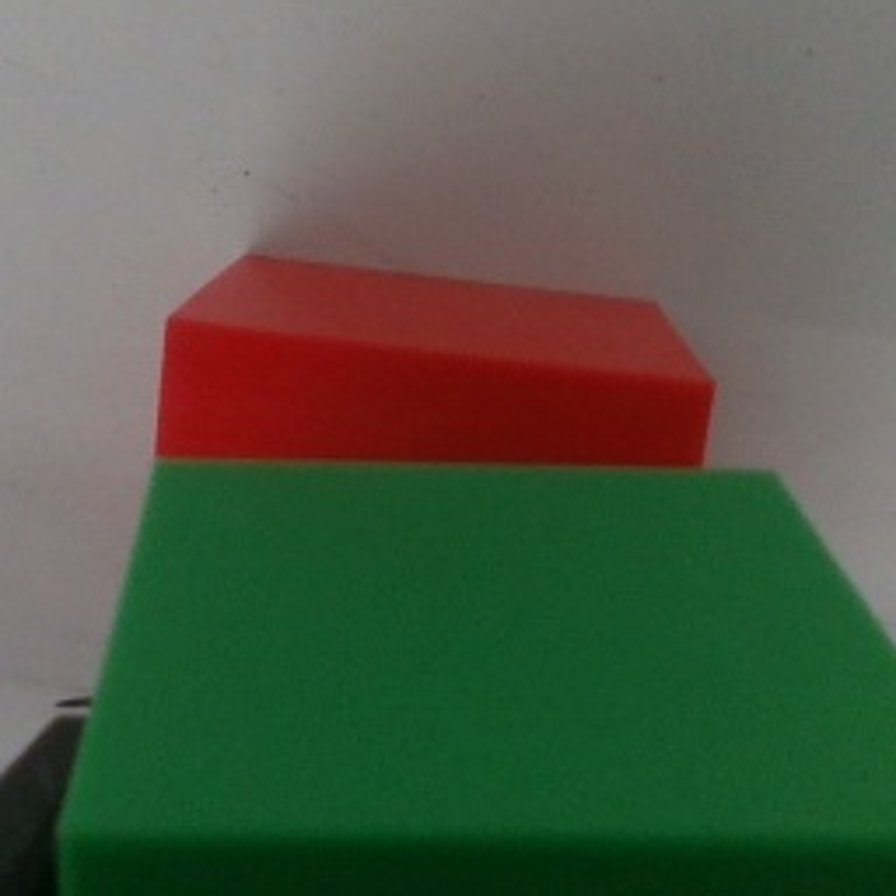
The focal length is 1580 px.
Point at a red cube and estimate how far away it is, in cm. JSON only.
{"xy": [446, 376], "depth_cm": 14.4}
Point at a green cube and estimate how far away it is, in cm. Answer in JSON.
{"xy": [516, 740], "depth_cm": 9.3}
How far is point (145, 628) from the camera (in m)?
0.10
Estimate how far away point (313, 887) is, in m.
0.09
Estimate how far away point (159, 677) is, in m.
0.10
